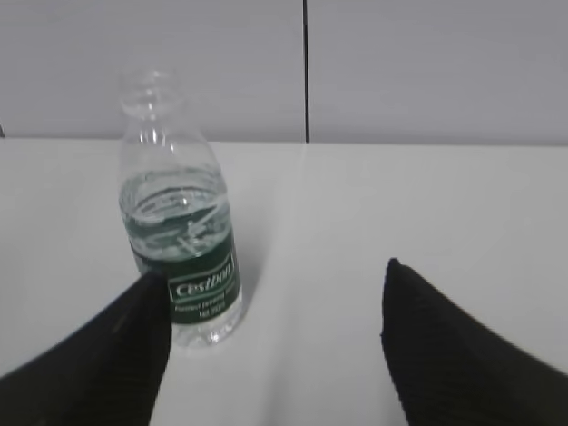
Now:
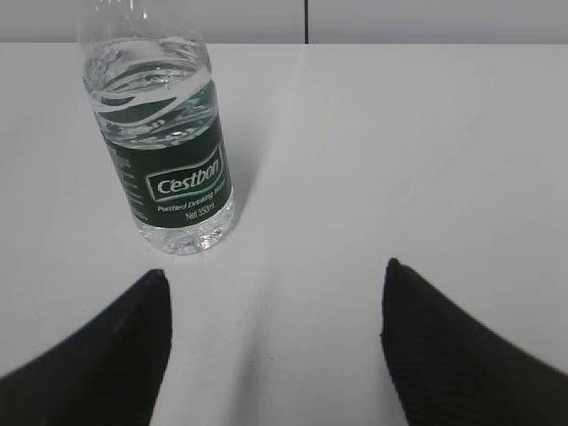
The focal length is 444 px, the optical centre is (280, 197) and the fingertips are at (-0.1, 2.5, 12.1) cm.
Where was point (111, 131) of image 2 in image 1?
[139, 244]
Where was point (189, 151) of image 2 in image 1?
[205, 260]
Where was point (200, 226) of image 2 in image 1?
[211, 323]
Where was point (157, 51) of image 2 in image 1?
[181, 176]
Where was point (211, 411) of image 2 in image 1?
out of view
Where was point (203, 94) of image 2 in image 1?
[220, 211]
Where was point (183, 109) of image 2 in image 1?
[202, 225]
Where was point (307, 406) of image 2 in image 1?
out of view
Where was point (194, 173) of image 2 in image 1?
[209, 278]
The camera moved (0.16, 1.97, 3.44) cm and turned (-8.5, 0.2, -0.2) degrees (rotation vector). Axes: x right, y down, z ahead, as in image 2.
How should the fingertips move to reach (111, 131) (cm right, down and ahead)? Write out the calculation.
In image 1: (139, 244)
Lens distortion: small
With the camera's turn undone = (139, 244) rotated by (8.5, -0.2, 0.2) degrees = (138, 177)
Parallax in y = 177 - 131 = 46 px
Pixels from centre = 177 - 197 = -20 px
Depth = (focal length × move down - pixels from centre × move ahead) / parallax = (444 × 1.97 - (-20) × 3.44) / 46 = (874.68 - (-68.8)) / 46 = 943.48 / 46 = 20.5 cm
Right of the camera = (x - centre x) × depth / focal length = (111 - 280) × 20.5 / 444 = -7.8 cm
Down from the camera = (y - centre y) × depth / focal length = (131 - 197) × 20.5 / 444 = -3.0 cm
Offset = (right, down, depth) - fingertips = (-7.8, -3.0, 20.5) - (-0.1, 2.5, 12.1) = (-7.7, -5.5, 8.4) cm
Between the fingers? no
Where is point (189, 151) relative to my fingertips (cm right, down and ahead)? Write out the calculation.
In image 1: (205, 260)
Lens distortion: small
With the camera's turn undone = (205, 260) rotated by (8.5, -0.2, 0.2) degrees = (204, 193)
Parallax in y = 193 - 151 = 42 px
Pixels from centre = 193 - 197 = -4 px
Depth = (focal length × move down - pixels from centre × move ahead) / parallax = (444 × 1.97 - (-4) × 3.44) / 42 = (874.68 - (-13.76)) / 42 = 888.44 / 42 = 21.2 cm
Right of the camera = (x - centre x) × depth / focal length = (189 - 280) × 21.2 / 444 = -4.3 cm
Down from the camera = (y - centre y) × depth / focal length = (151 - 197) × 21.2 / 444 = -2.2 cm
Offset = (right, down, depth) - fingertips = (-4.3, -2.2, 21.2) - (-0.1, 2.5, 12.1) = (-4.2, -4.7, 9.1) cm
Between the fingers? no
